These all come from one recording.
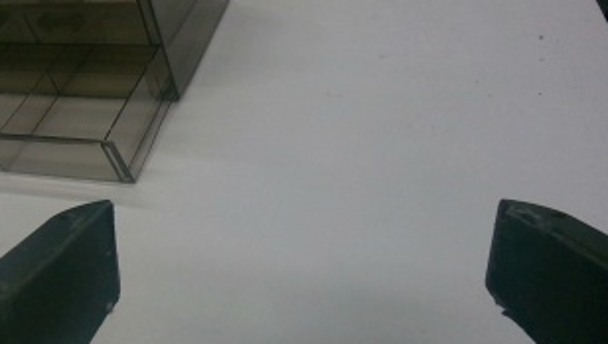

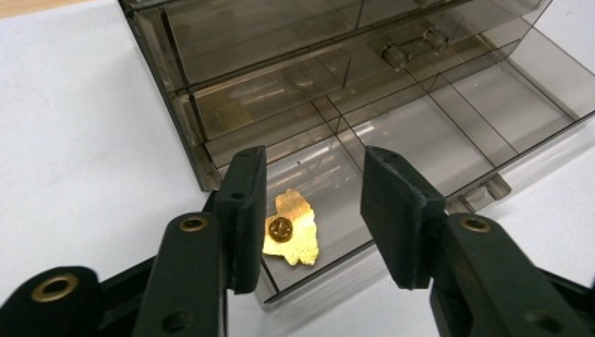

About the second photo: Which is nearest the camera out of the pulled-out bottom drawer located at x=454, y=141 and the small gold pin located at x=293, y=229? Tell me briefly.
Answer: The small gold pin sits closer.
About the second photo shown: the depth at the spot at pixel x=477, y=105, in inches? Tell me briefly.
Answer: Its depth is about 8.1 inches.
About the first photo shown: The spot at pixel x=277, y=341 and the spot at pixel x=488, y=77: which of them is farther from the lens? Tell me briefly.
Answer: The spot at pixel x=488, y=77 is the farther one.
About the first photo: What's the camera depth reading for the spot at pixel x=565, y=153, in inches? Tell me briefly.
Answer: 8.8 inches.
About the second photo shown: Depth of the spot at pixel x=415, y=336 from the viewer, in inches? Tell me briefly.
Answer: The depth is 5.6 inches.
